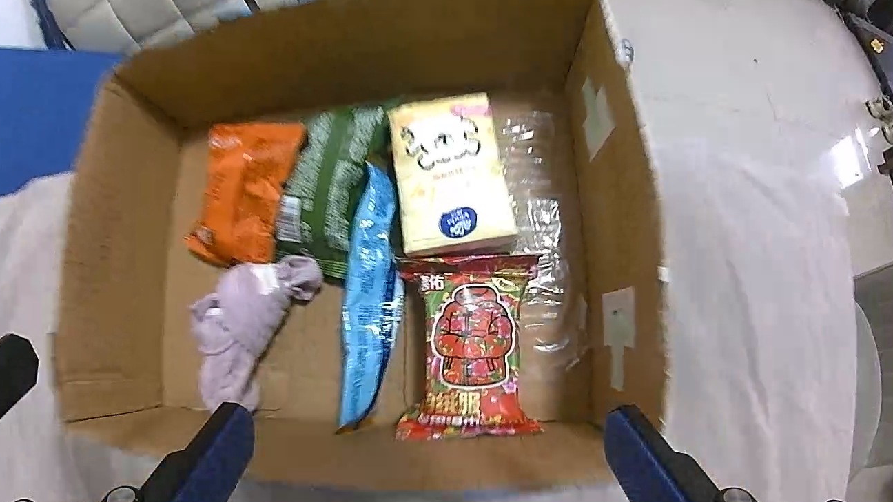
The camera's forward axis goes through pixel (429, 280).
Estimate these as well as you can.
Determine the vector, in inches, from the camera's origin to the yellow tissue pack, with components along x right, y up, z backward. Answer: [0.5, 2.5, -9.1]
